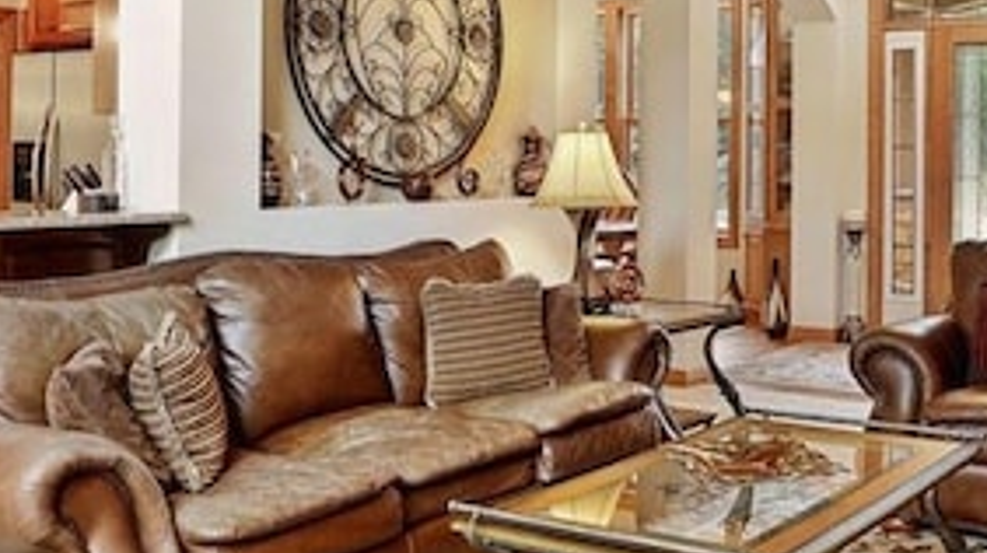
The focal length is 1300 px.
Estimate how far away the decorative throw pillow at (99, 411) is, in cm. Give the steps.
Endpoints: (44, 410), (170, 475)
Real size: about 32.9 cm
Apparent size = sqrt((170 - 44)^2 + (475 - 410)^2) = 142 px
Distance = focal length * real size / apparent size = 1300 * 32.9 / 142 = 301.2 cm
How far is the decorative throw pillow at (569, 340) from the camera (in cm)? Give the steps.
Endpoints: (559, 285), (571, 382)
Real size: about 34.1 cm
Apparent size = sqrt((571 - 559)^2 + (382 - 285)^2) = 98 px
Distance = focal length * real size / apparent size = 1300 * 34.1 / 98 = 452.3 cm
